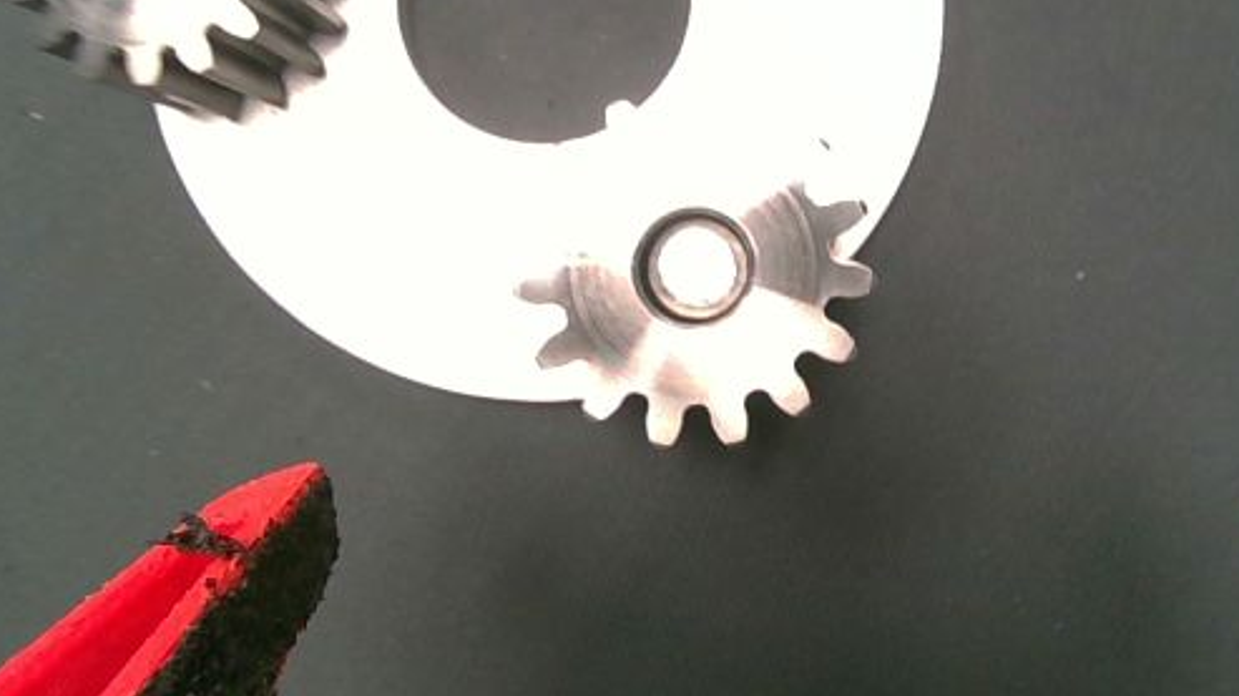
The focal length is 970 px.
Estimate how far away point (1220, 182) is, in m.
0.177
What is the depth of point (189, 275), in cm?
17.2
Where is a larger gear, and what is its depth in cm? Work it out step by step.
Pixel: (694, 307)
Endpoints: (680, 208), (743, 439)
Apparent size = sqrt((743 - 680)^2 + (439 - 208)^2) = 239 px
True size: about 3.4 cm
Distance = focal length * true size / apparent size = 970 * 3.4 / 239 = 13.8 cm
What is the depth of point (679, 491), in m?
0.172
